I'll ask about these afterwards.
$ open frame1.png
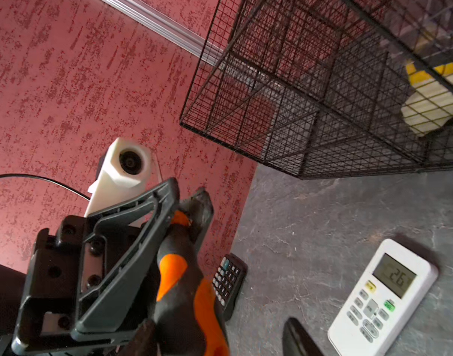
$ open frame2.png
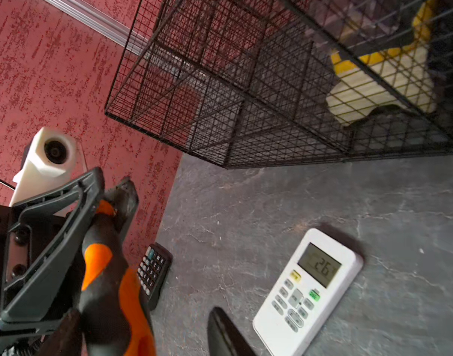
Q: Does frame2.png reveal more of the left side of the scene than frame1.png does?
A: No.
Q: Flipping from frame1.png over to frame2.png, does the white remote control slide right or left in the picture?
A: Left.
